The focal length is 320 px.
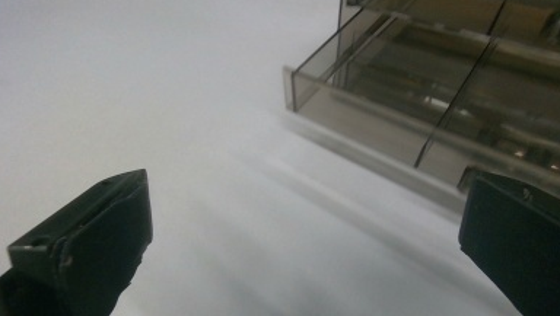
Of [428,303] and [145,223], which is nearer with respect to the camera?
[145,223]

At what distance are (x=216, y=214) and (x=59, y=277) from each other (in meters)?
0.131

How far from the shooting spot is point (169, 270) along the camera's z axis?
164 mm

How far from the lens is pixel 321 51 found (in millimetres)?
180

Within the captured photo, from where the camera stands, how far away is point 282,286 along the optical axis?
0.509ft

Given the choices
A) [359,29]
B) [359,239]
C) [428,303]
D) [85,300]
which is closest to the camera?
[85,300]

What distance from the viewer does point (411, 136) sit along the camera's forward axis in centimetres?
14.4

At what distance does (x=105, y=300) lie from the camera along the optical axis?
0.211 feet

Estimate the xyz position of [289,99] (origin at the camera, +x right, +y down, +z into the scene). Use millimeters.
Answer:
(5, -33, 181)

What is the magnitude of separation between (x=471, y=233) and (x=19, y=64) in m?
0.397

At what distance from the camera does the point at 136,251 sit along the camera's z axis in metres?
0.077

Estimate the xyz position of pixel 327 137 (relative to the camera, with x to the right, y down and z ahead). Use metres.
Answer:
(0.032, -0.014, 0.219)

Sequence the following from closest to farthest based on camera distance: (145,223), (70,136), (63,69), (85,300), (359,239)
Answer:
1. (85,300)
2. (145,223)
3. (359,239)
4. (70,136)
5. (63,69)

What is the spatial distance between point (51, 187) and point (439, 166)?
23.2cm

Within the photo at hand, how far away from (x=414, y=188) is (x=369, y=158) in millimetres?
33

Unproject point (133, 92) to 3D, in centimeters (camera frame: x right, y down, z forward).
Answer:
(-12.5, -5.6, 26.7)

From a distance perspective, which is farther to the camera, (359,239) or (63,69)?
(63,69)

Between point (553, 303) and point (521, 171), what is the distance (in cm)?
5.2

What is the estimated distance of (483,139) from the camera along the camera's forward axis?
187mm

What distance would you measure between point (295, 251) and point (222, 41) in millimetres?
228

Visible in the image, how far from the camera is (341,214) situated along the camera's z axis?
180mm

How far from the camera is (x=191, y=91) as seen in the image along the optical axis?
0.263 meters

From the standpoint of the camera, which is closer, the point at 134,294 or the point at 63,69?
the point at 134,294
